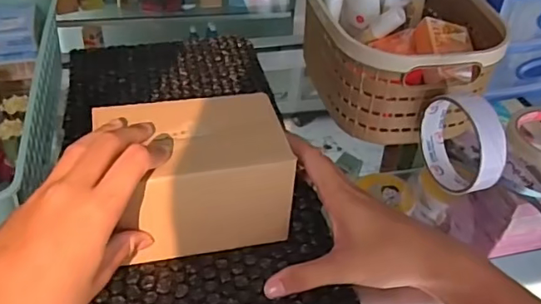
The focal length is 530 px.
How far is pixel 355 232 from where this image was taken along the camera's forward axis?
1.172 feet

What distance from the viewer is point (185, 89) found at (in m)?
0.542

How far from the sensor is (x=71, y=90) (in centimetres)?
53.4

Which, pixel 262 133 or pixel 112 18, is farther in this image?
pixel 112 18

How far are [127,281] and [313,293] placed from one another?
128 millimetres

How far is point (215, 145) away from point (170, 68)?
9.30 inches

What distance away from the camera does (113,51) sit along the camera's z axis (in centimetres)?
58.8

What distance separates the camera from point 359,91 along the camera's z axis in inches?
18.36

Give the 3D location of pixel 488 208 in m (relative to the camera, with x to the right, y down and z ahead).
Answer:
(0.228, 0.059, 0.560)

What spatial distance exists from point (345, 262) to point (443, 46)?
263 mm

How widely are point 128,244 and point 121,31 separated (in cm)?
167.0

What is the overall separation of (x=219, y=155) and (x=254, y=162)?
24mm

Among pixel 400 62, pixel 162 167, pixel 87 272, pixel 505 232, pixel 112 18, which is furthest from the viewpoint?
pixel 112 18

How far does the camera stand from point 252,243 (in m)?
0.396

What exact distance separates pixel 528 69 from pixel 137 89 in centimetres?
39.9

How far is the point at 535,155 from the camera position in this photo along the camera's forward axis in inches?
19.98

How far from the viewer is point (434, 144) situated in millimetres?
477

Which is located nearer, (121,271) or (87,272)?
(87,272)

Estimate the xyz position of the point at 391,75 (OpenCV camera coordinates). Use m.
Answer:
(0.101, -0.064, 0.443)

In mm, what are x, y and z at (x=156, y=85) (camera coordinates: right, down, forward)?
(-117, -67, 544)

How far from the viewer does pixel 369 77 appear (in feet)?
1.480

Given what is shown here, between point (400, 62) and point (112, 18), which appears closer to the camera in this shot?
point (400, 62)

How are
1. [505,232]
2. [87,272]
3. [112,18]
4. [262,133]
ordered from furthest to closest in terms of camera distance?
1. [112,18]
2. [505,232]
3. [262,133]
4. [87,272]
